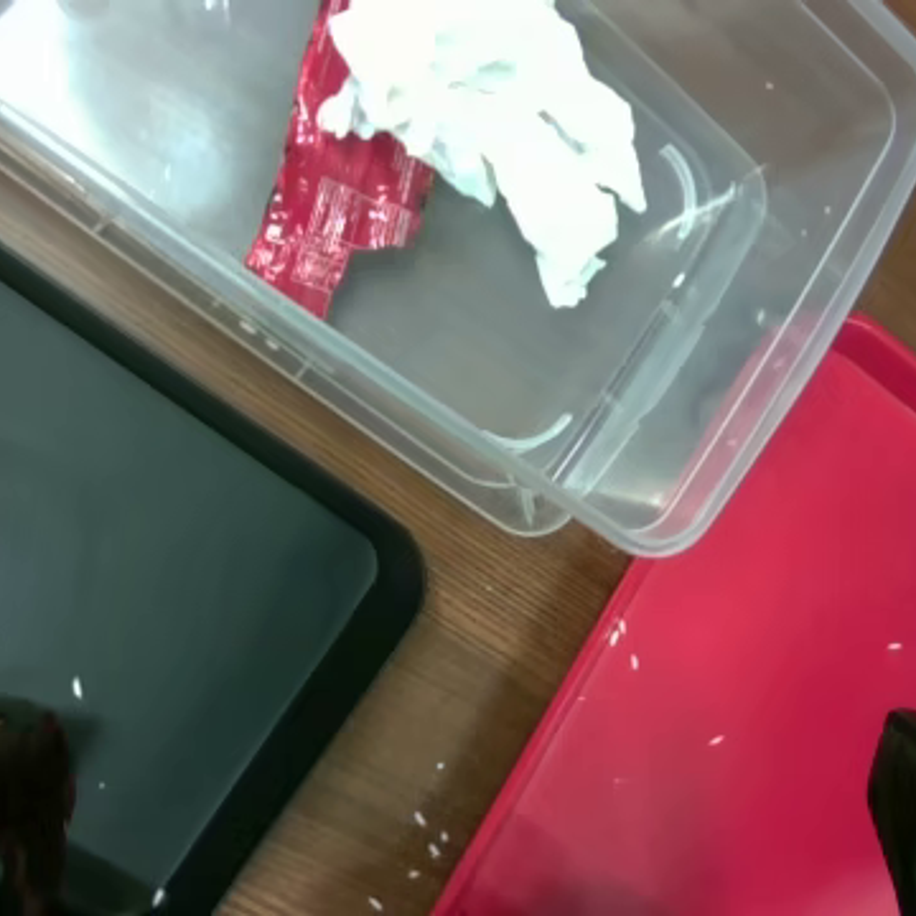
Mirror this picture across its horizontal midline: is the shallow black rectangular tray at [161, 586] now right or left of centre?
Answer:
Left
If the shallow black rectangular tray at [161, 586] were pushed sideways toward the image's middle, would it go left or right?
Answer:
Right
